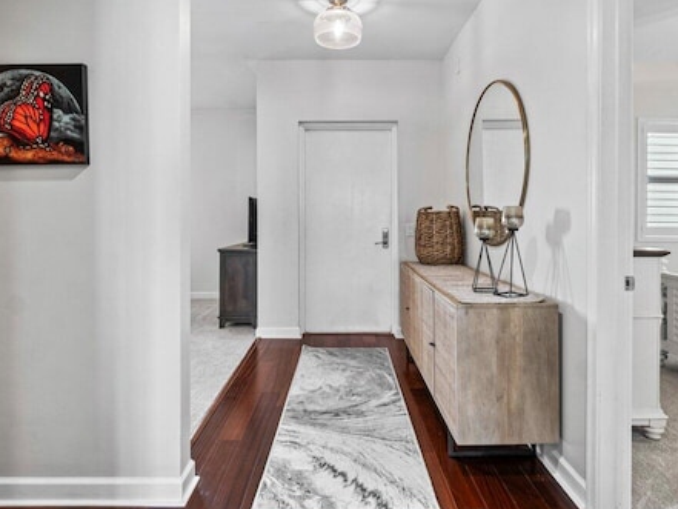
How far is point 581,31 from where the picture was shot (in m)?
1.97

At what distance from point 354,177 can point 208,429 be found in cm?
271

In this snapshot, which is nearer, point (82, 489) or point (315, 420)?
point (82, 489)

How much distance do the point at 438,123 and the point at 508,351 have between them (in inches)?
115

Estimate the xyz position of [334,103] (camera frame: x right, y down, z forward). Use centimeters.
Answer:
(-4, -137, 463)

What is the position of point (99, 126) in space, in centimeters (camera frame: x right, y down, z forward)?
(-98, -53, 212)

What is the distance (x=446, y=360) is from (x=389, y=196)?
258 centimetres

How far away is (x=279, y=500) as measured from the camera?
213cm

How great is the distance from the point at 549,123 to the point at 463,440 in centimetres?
146

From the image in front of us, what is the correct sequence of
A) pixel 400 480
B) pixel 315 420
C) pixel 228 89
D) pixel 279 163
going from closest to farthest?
pixel 400 480 < pixel 315 420 < pixel 279 163 < pixel 228 89

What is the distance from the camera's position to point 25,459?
2.19 m

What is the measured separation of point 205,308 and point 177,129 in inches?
177

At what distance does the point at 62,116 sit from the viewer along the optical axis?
2077 mm

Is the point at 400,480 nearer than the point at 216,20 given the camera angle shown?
Yes

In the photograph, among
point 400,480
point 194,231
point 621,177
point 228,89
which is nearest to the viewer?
point 621,177

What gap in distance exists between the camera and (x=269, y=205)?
4705 mm

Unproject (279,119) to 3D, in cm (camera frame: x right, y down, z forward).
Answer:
(-54, -123, 466)

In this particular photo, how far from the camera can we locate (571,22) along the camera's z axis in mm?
2055

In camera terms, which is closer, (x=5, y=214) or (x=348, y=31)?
(x=5, y=214)

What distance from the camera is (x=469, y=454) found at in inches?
96.7

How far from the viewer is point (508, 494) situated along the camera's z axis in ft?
7.11

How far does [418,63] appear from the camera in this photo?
15.1 feet

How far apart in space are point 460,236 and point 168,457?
2710mm
